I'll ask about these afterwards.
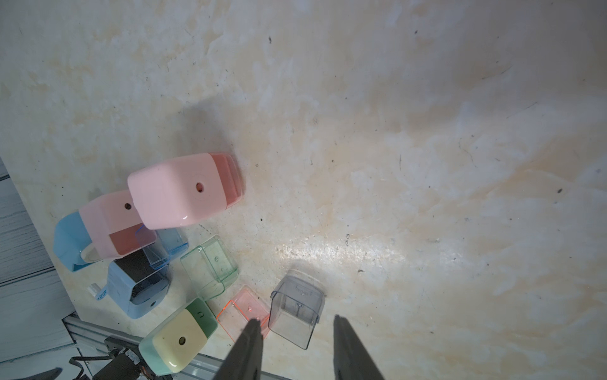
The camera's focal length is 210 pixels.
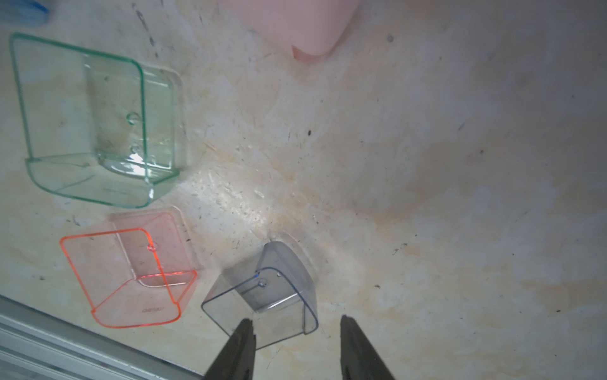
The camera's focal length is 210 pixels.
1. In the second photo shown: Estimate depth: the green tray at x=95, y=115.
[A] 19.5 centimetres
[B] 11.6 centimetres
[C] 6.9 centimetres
[B]
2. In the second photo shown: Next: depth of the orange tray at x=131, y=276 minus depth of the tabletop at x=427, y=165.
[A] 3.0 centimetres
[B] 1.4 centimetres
[A]
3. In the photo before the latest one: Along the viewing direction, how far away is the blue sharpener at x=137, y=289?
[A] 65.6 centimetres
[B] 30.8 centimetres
[B]
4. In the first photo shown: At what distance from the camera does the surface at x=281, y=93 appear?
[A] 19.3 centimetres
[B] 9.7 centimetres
[A]
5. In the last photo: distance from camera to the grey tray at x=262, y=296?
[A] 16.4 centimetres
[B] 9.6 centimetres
[A]
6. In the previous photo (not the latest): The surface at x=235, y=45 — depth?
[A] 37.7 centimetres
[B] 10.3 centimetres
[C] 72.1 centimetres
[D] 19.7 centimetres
[D]
